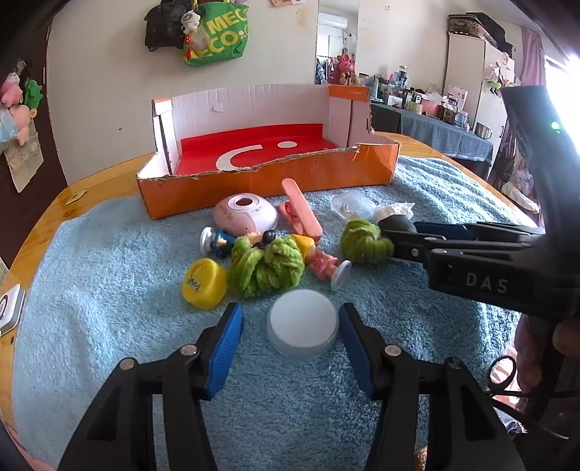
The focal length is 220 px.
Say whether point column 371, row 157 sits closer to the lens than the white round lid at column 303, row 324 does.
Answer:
Nope.
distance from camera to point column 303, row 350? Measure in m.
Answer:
0.100 m from the camera.
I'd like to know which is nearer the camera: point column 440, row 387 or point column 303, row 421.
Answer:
Closer: point column 440, row 387
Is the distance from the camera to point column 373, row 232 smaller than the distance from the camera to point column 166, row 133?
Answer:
Yep.
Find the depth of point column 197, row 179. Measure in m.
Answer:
I'd say 0.159 m.
